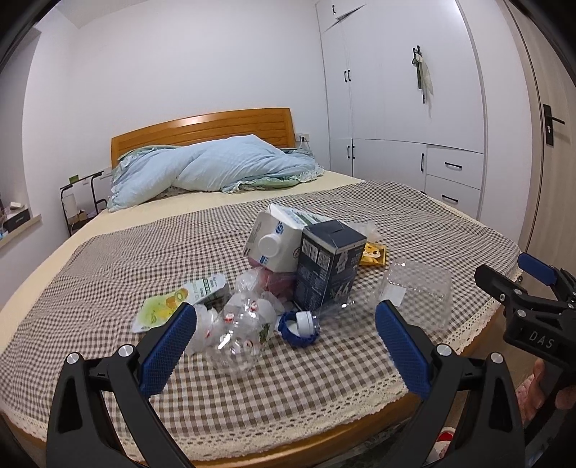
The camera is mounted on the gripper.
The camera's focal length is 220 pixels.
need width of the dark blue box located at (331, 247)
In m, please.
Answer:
0.079 m
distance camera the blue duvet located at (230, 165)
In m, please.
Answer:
1.159 m
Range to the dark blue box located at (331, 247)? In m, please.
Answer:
0.241 m
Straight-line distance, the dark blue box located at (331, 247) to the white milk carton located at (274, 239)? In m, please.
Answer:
0.070 m
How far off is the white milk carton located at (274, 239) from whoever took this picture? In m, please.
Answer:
0.270 m
